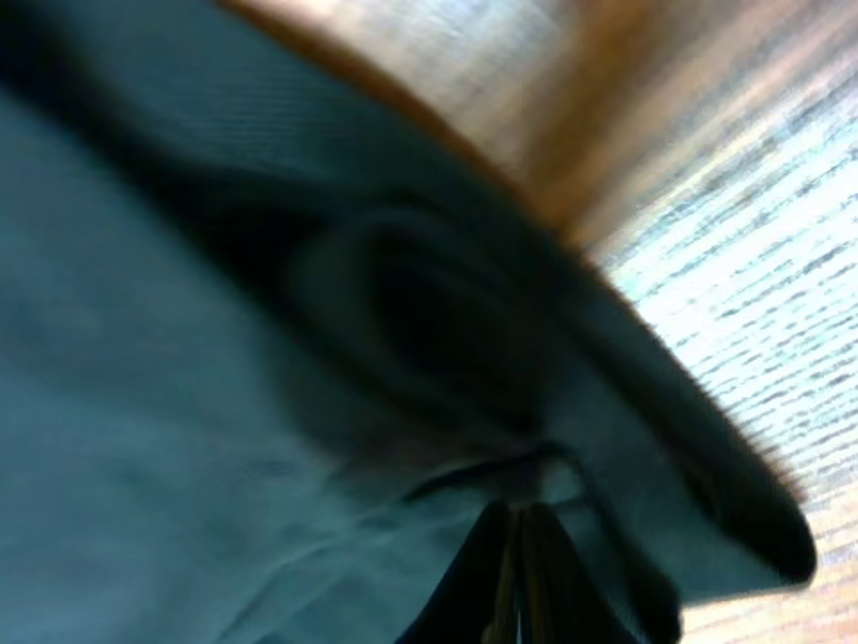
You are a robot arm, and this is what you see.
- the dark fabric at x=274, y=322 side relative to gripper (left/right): Left.
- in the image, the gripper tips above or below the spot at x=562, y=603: Above.
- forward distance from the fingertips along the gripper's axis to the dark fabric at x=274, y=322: 0.5 in.
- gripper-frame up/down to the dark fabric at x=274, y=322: Up by 1.2 in.
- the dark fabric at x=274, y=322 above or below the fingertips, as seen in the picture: Above.
